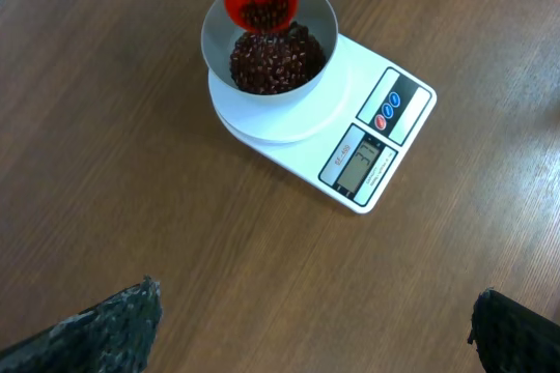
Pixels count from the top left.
The gap between the jaw tips and the red button is about 275mm.
Relative to the end effector, the white scale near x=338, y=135 falls on the right.
The remaining forward travel before the fingers are even with the white scale is 255mm.
